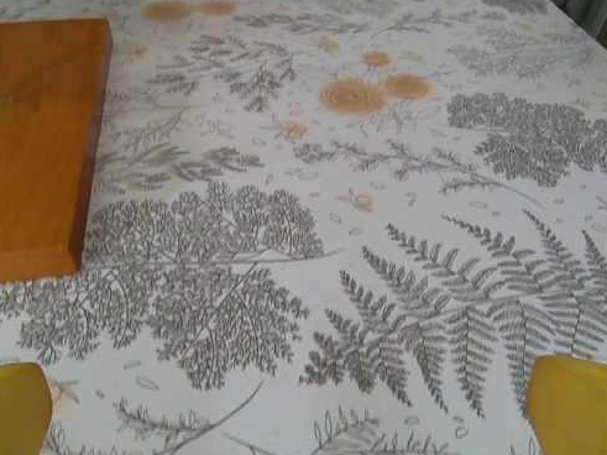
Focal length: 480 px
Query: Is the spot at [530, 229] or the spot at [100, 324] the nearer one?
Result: The spot at [100, 324]
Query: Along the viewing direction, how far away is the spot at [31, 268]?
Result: 19.6 cm
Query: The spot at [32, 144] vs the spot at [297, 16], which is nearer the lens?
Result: The spot at [32, 144]
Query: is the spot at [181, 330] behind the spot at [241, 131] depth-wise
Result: No
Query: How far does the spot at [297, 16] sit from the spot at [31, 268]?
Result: 28.7 cm
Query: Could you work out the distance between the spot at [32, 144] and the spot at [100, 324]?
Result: 10.5 cm
